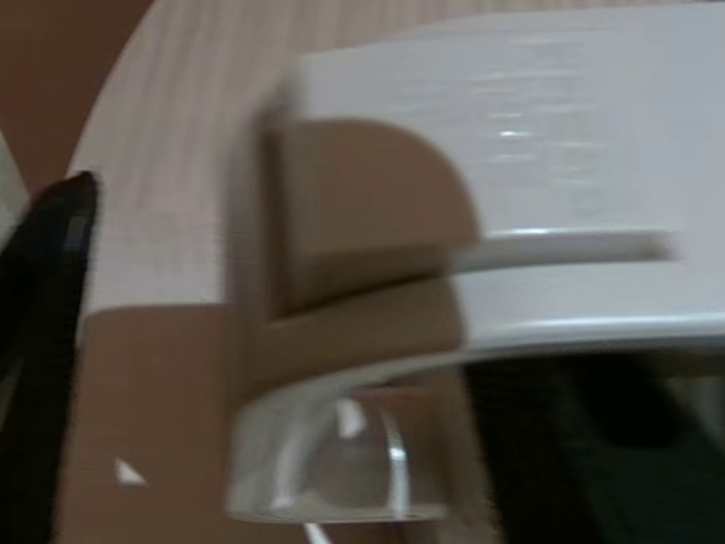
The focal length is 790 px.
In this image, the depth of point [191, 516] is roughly 223 millimetres.
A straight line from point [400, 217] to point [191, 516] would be 170 millimetres long.
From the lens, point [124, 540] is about 217 millimetres away.
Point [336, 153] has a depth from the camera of 84 millimetres.
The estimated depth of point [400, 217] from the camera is 80 millimetres.
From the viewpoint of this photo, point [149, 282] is 247 millimetres away.
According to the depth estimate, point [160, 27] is 288 millimetres from the camera.
